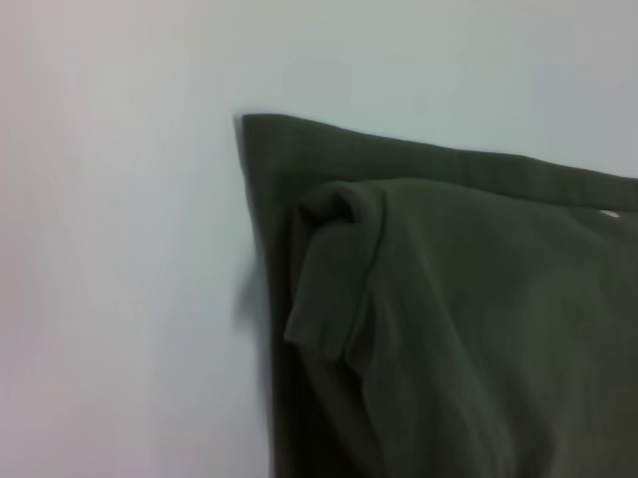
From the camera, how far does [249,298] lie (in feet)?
0.64

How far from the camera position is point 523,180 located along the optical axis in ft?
0.93

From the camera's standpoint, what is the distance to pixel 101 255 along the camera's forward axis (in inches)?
6.81

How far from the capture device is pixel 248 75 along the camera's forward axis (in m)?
0.21

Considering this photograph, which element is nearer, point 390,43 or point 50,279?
point 50,279

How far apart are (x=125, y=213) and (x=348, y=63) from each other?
0.11m

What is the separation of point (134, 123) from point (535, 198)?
187 mm

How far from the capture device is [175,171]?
0.19 m

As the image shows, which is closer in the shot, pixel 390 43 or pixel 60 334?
pixel 60 334

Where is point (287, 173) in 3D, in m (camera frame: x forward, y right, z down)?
(0.210, -0.009, -0.024)

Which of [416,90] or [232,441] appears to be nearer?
[232,441]

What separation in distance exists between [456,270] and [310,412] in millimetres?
71

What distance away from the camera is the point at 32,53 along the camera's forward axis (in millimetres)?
174

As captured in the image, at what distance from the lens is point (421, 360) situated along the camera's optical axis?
183 mm

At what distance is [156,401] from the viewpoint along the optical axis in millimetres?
174

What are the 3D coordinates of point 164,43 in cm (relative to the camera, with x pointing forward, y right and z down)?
(19.8, -4.8, -6.5)

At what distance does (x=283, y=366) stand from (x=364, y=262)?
0.04 meters

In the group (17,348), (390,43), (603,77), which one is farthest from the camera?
(603,77)

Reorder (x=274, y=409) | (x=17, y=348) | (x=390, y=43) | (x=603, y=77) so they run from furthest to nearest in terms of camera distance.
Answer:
(x=603, y=77)
(x=390, y=43)
(x=274, y=409)
(x=17, y=348)

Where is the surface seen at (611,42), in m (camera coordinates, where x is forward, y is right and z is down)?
(0.357, 0.174, -0.117)

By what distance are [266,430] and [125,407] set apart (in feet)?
0.15

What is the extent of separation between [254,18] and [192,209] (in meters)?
0.08

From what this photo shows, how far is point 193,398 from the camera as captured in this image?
0.590ft
